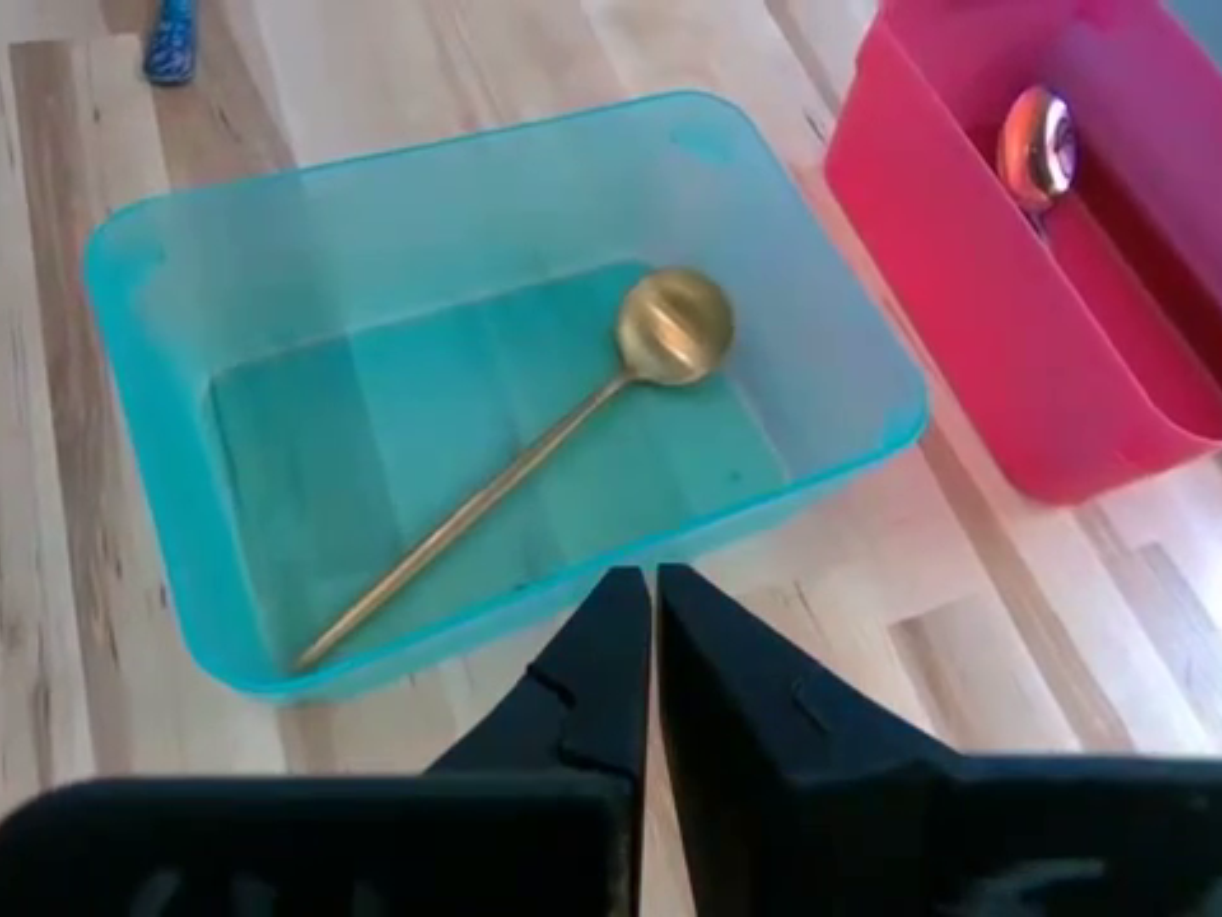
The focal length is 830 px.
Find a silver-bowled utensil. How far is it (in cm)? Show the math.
Location: (1037, 149)
Edges: (1036, 87), (1036, 215)
Apparent size = 215 - 87 = 128 px
True size ≈ 5.3 cm
Distance from the camera = focal length × true size / apparent size = 830 × 5.3 / 128 = 34.4 cm
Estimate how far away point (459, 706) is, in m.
0.23
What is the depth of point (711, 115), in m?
0.25
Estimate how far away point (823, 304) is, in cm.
23.8
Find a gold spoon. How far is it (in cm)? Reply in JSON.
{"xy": [505, 472], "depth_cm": 25.7}
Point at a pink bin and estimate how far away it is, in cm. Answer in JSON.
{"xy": [1169, 332], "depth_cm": 33.2}
